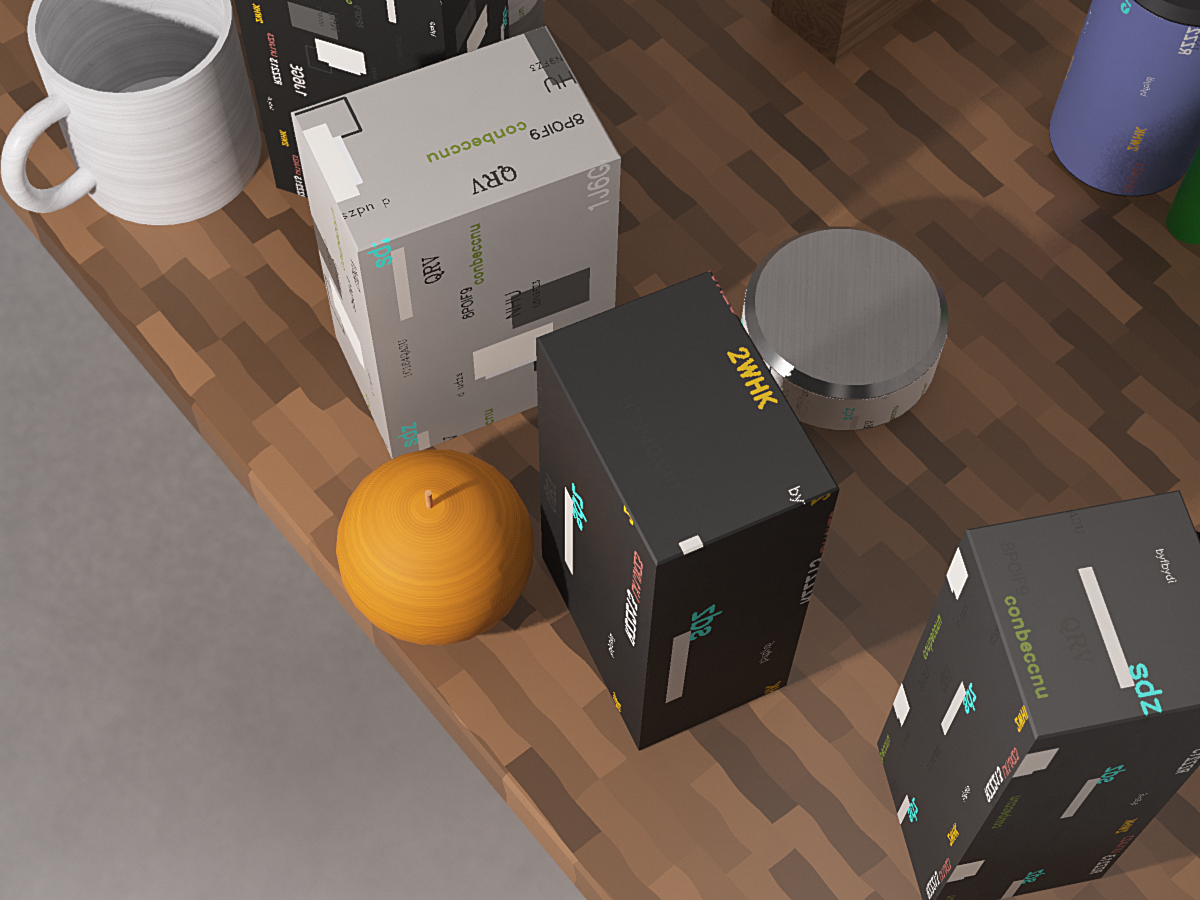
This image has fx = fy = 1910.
camera to point (305, 229) distance pls
Report lengths in centimetres.
84.6
Tell me how far it is between the box at (677, 505) and the can at (847, 325). Report lengths in centimetres.
21.7
distance camera the mug at (145, 134)
Report lengths in centimetres.
79.0
Please report the distance between the lens and the box at (677, 505). Report lengths in centimetres.
59.4
What depth would a depth sensor at the camera report for the can at (847, 325), in centimetres?
78.5
